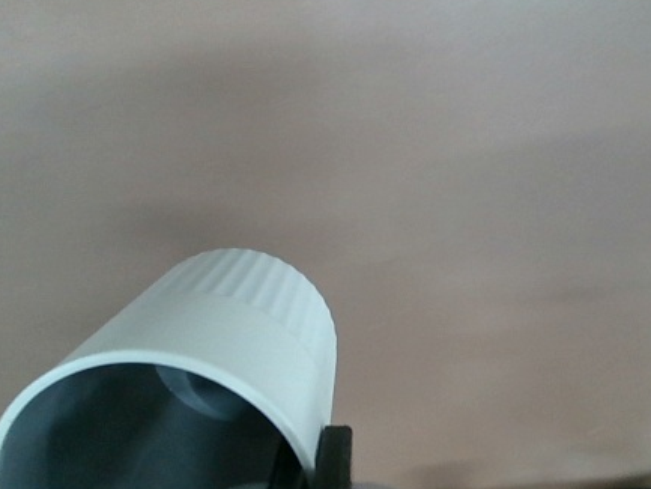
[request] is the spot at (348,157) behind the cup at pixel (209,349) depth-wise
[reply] Yes.
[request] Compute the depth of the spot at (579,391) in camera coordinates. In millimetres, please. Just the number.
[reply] 427
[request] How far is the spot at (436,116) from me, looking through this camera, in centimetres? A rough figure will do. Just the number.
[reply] 36
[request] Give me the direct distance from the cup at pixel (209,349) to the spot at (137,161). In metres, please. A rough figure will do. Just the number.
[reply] 0.27
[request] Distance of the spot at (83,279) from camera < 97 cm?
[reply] Yes.
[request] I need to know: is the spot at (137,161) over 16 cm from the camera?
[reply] Yes.
